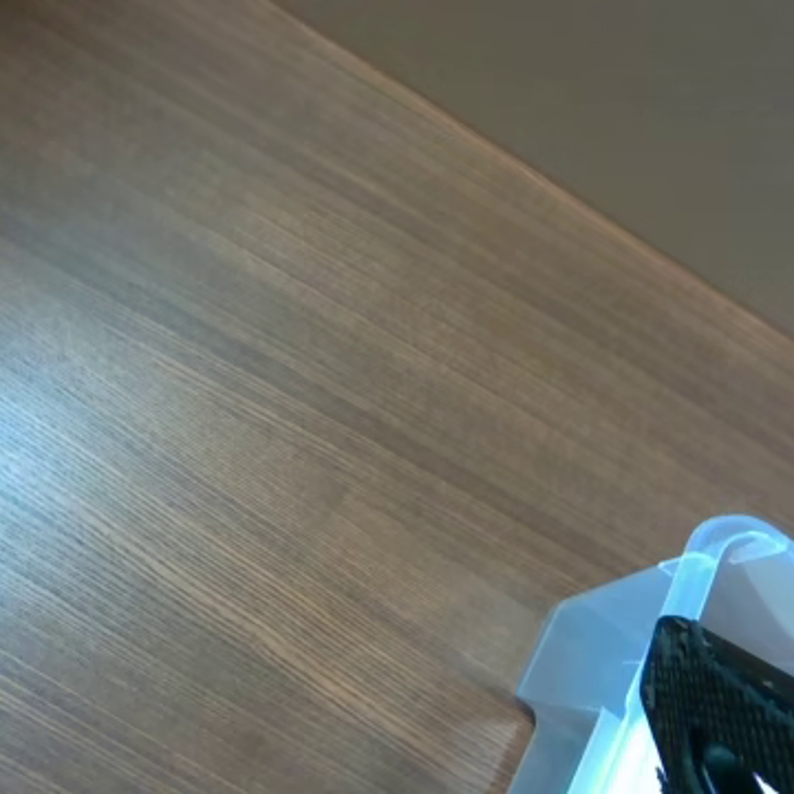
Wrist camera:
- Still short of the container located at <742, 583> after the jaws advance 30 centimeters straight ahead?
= no
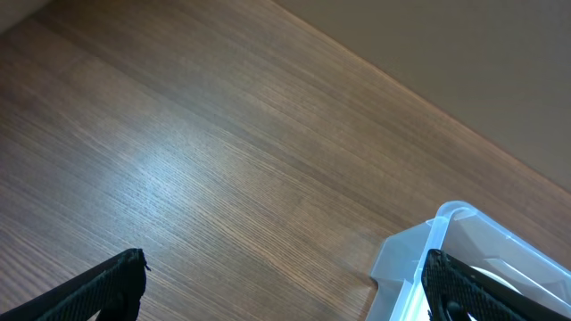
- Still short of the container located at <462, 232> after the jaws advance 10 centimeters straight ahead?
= yes
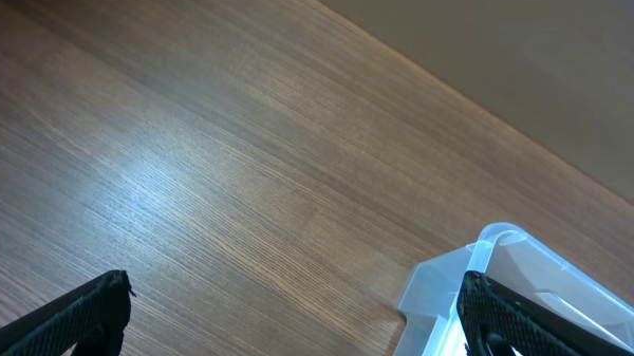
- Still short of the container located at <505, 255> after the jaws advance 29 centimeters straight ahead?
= no
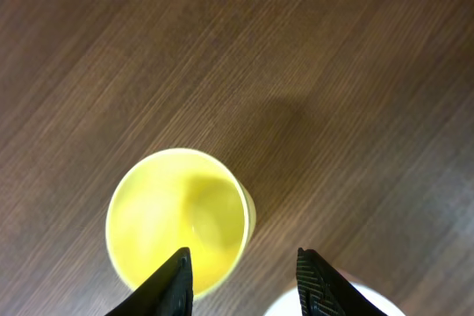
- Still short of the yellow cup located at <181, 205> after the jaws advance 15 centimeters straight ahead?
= no
